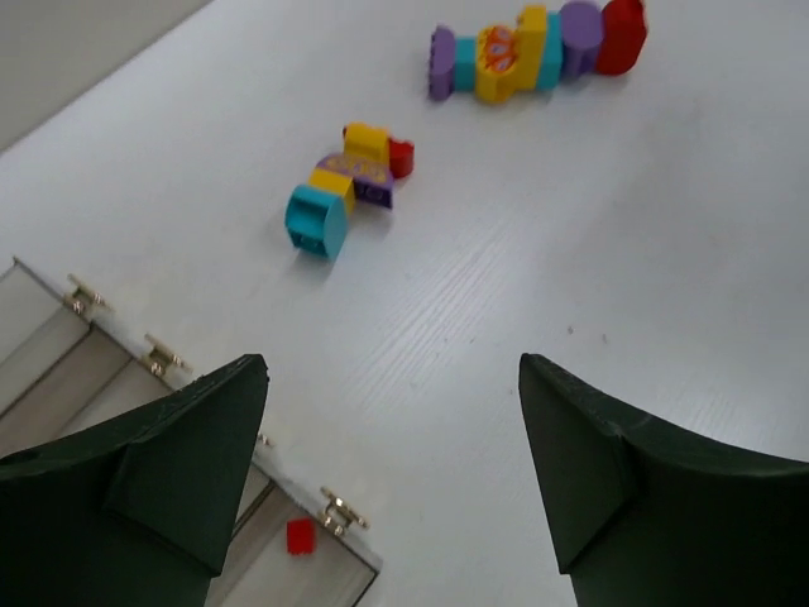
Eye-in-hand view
To swap the places of the rounded purple brick @ (583, 22) and the red lego @ (301, 536), which way in the image must the red lego @ (301, 536) move, left or right?
Right
Going by the picture, should the rounded purple brick @ (583, 22) be shifted left or right to make it less off-centre?
Left
